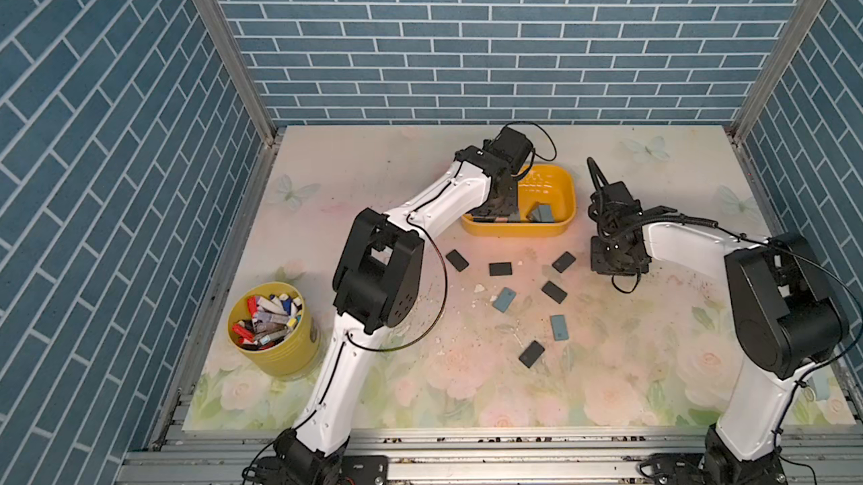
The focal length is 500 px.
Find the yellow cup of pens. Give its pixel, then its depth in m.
(270, 324), 0.807 m
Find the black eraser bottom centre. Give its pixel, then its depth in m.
(528, 357), 0.874 m
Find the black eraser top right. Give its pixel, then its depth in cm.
(566, 260), 100.0 cm
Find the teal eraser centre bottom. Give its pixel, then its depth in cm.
(560, 332), 90.1 cm
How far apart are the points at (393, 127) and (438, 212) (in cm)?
67.5
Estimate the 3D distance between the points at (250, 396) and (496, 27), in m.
0.828
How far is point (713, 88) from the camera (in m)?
1.178
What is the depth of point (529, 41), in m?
1.072
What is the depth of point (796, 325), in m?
0.511
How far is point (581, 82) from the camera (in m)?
1.159
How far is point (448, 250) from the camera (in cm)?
101.5
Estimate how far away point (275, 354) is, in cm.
74.3
